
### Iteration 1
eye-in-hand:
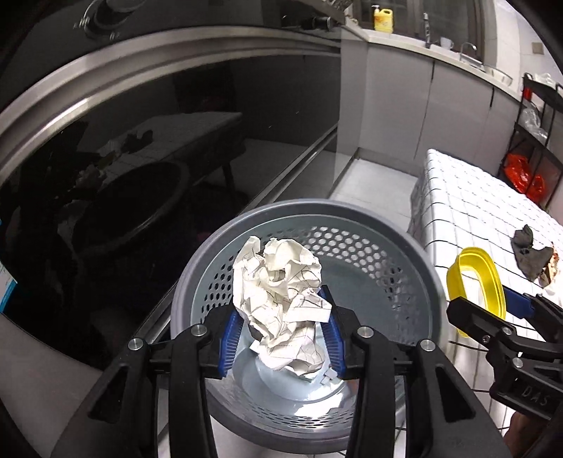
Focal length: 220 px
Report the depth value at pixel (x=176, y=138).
8 inches
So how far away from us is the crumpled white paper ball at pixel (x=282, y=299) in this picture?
4 inches
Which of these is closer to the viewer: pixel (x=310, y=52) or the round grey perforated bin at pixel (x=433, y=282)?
The round grey perforated bin at pixel (x=433, y=282)

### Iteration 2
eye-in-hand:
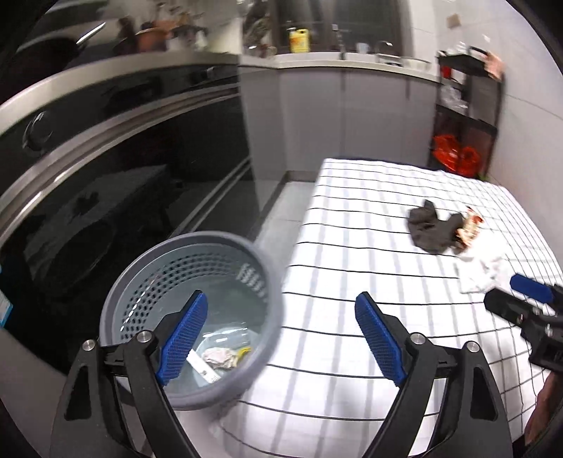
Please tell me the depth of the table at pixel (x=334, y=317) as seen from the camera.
9 inches

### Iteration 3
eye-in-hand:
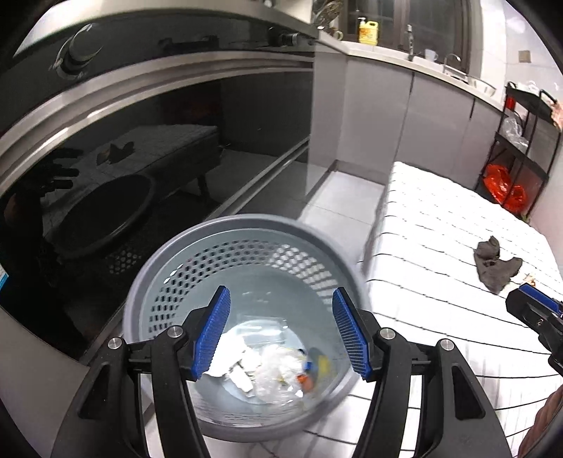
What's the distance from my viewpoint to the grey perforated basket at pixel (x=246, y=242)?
12 inches
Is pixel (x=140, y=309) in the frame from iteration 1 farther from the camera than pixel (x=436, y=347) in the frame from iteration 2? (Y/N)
Y
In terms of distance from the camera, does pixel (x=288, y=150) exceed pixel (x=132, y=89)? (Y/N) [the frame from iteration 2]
Y
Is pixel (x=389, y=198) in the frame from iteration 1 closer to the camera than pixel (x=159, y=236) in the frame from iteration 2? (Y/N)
N
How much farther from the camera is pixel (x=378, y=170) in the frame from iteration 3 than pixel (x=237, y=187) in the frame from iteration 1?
32 inches
